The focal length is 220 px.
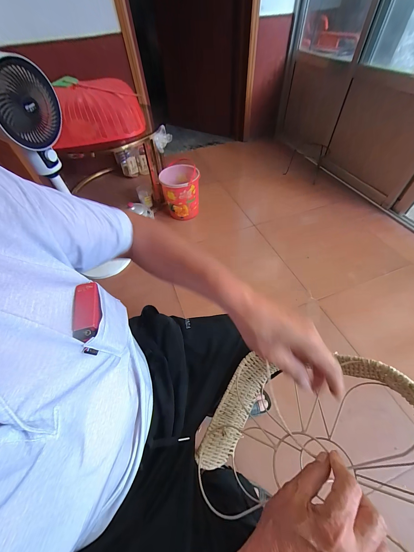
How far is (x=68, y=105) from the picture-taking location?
40.16 inches

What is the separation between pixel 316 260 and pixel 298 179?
828 mm

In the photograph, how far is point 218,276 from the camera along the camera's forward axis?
1.028 ft

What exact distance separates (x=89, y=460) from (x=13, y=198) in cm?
29.8

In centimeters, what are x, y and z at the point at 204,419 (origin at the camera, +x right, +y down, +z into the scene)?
(-0.5, 25.8, 40.1)

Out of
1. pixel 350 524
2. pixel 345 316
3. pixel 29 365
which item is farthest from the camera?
pixel 345 316

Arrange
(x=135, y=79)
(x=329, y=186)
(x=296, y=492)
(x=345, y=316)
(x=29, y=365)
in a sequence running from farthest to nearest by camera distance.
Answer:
(x=329, y=186), (x=135, y=79), (x=345, y=316), (x=296, y=492), (x=29, y=365)

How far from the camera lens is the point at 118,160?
1.68 metres

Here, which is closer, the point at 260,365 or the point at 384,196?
the point at 260,365

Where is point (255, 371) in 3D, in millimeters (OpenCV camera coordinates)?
(100, 199, 463)

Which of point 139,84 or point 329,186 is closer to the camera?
point 139,84

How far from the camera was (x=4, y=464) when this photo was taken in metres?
0.17

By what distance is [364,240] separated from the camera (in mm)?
1262

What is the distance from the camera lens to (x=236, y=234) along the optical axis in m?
1.41

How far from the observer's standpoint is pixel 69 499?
9.36 inches

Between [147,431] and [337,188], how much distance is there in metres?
1.83

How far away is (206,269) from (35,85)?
789mm

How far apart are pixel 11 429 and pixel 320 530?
0.984 ft

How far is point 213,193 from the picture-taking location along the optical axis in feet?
5.19

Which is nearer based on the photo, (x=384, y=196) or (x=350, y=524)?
(x=350, y=524)

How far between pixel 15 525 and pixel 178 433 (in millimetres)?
224

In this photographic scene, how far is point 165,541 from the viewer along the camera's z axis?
0.32 meters

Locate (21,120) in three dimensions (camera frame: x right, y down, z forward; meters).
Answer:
(-0.523, -0.438, 0.627)
